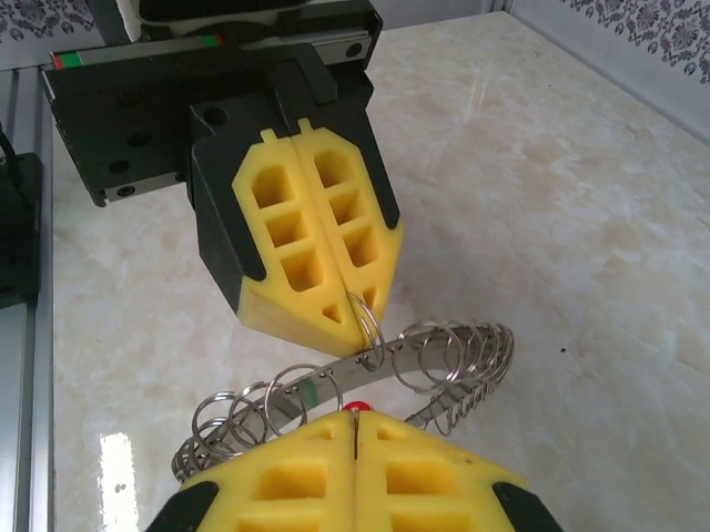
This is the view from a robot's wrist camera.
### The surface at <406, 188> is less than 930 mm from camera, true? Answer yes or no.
yes

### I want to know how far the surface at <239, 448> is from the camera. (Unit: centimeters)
13 cm

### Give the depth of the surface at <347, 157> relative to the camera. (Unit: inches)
5 in

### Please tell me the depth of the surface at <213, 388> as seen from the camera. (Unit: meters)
0.31 m

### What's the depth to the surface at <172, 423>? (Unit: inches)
12 in

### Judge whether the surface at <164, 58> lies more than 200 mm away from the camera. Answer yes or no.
no

